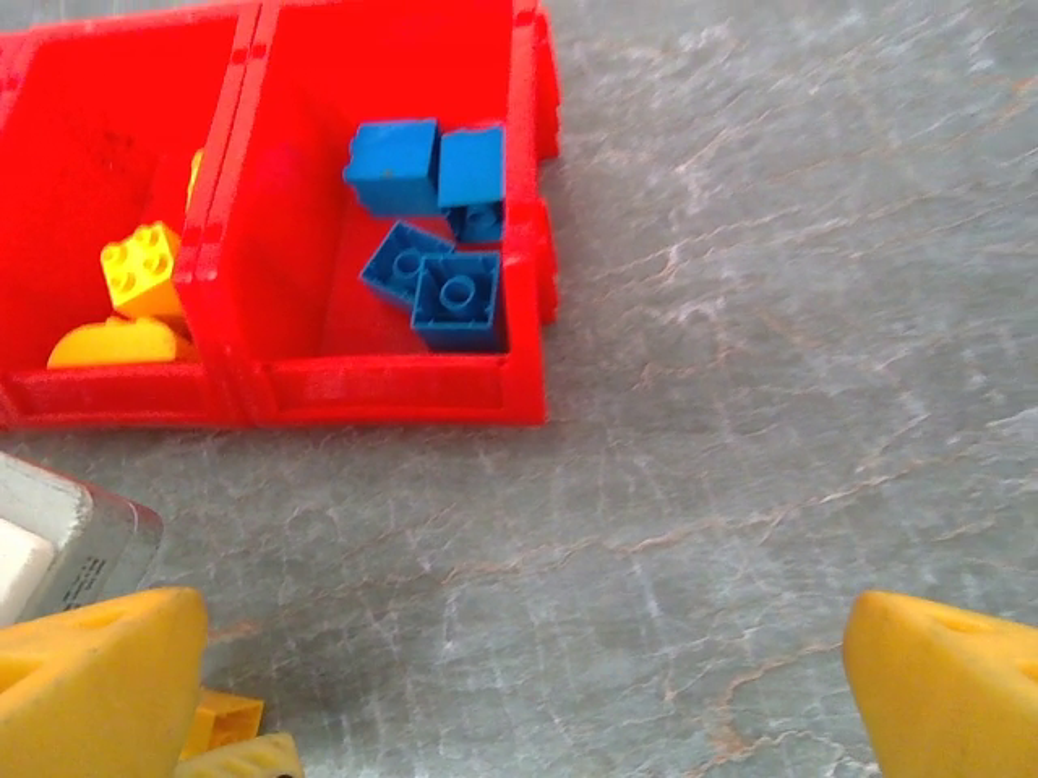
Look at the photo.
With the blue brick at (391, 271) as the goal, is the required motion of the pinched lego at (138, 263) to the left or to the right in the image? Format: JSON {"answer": "right"}
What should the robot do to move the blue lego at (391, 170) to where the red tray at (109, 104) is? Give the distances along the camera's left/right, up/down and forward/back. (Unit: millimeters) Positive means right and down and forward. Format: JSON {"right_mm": -149, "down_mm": -45, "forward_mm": 33}
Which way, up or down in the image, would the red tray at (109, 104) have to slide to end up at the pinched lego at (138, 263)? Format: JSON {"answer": "down"}
